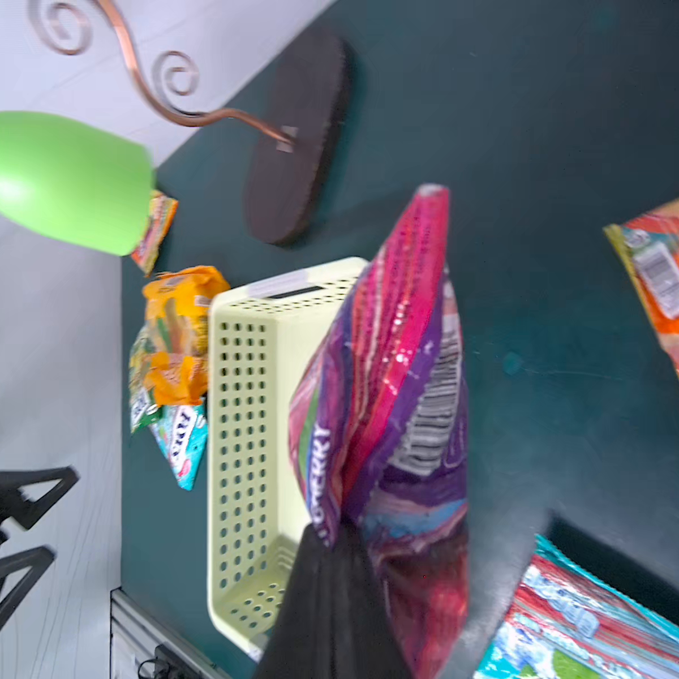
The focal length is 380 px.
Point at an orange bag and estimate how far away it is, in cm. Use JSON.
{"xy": [178, 295], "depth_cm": 48.8}
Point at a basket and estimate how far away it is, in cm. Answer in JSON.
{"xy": [273, 319], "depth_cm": 43.4}
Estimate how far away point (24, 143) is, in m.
0.239
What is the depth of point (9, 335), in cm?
67.1
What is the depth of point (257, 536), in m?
0.396
